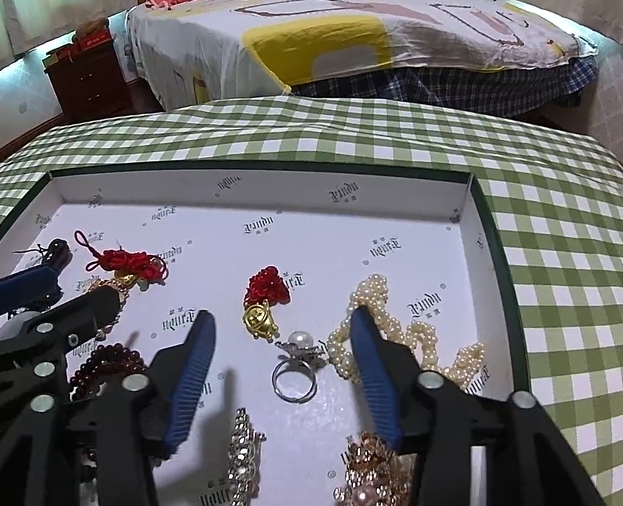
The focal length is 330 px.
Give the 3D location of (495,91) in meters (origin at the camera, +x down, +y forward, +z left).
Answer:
(-0.361, 0.613, -0.435)

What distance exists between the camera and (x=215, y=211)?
21.3cm

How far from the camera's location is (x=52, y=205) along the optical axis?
0.741 ft

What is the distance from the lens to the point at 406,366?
0.285 feet

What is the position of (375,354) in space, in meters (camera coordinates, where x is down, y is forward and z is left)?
(0.030, 0.094, -0.019)

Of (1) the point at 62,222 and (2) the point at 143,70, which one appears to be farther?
(2) the point at 143,70

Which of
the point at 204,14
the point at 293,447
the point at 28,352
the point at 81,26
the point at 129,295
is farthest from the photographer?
the point at 81,26

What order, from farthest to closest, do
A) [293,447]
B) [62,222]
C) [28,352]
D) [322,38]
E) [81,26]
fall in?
1. [81,26]
2. [322,38]
3. [62,222]
4. [293,447]
5. [28,352]

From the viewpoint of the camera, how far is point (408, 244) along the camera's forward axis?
186 millimetres

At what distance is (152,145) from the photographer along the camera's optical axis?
28.9cm

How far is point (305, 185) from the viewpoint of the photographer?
7.79 inches

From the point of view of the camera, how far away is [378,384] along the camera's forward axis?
8.7cm

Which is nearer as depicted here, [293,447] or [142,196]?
[293,447]

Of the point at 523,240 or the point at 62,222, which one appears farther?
the point at 62,222

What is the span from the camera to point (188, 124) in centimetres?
32.7

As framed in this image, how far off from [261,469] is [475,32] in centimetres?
80.8

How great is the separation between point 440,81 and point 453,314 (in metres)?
0.51

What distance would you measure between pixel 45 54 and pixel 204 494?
2537 millimetres

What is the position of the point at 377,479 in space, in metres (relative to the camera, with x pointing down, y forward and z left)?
(0.081, 0.097, -0.026)

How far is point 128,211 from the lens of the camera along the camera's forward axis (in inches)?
8.66

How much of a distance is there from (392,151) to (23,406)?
0.849ft

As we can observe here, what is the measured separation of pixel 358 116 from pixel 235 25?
0.25 m

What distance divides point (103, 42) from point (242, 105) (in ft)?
5.96
